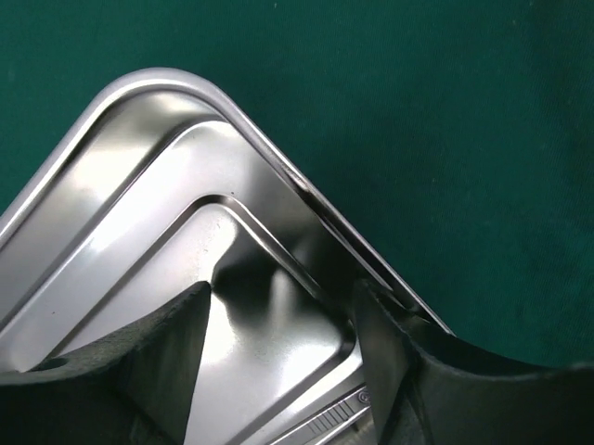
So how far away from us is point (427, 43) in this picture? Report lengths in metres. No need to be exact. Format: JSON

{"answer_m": 0.13}

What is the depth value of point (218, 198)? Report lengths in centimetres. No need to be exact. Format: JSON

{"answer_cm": 14}

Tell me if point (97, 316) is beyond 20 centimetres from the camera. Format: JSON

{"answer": false}

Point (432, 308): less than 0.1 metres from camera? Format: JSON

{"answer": false}

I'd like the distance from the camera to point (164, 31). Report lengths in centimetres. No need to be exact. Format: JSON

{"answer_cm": 14}

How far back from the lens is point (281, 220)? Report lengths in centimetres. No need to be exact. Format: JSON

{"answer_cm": 13}

